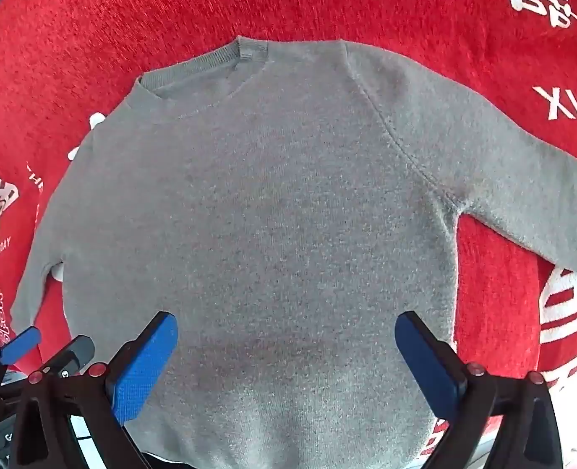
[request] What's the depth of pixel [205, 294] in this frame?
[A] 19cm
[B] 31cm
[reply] A
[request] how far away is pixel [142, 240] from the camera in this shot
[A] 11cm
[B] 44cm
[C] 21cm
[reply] C
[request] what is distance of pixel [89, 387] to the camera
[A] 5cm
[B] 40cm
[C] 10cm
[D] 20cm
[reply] A
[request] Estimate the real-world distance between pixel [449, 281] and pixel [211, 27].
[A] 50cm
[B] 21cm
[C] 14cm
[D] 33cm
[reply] D
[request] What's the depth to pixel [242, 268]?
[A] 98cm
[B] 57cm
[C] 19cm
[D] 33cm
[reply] C
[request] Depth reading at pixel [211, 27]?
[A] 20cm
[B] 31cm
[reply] A
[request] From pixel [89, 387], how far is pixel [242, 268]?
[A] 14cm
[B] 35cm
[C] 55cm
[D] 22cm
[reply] A
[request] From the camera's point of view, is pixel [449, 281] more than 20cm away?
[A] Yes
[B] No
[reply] B
